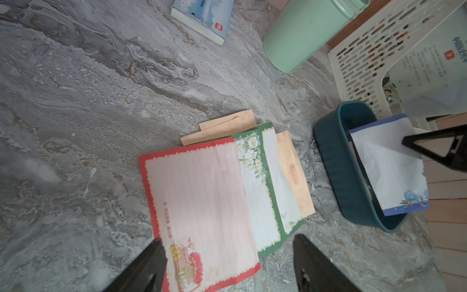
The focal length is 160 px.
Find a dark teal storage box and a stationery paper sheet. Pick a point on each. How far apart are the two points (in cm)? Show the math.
Dark teal storage box: at (352, 114), depth ≈ 38.0 cm
Stationery paper sheet: at (192, 177), depth ≈ 21.5 cm
Difference across the image ≈ 35.4 cm
Depth difference = 38.0 − 21.5 = 16.5 cm
Straight-line distance = √(difference across the image² + depth difference²) = √(35.4² + 16.5²) = 39.1 cm
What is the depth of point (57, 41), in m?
0.195
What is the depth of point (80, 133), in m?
0.183
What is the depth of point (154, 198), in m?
0.196
